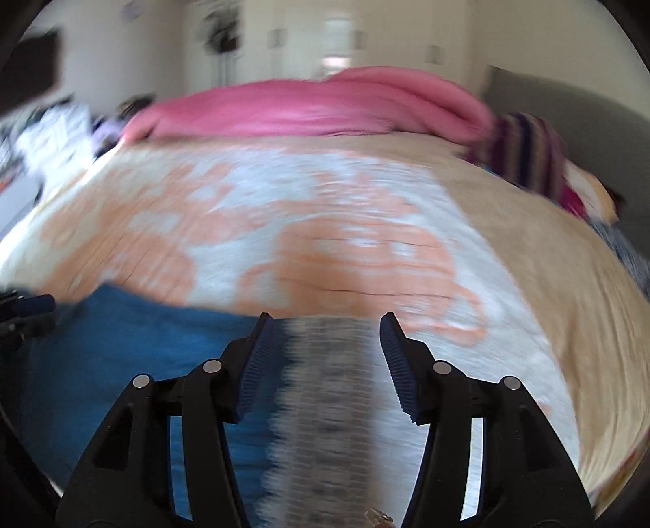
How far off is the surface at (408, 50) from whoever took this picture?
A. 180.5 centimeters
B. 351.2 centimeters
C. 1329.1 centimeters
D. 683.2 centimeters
A
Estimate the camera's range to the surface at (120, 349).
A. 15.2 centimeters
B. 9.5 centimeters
A
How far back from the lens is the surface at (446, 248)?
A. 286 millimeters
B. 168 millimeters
A
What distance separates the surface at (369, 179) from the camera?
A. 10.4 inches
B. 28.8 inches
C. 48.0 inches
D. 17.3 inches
D
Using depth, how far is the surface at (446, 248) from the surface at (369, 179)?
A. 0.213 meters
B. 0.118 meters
A
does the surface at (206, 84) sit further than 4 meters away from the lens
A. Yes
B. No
B
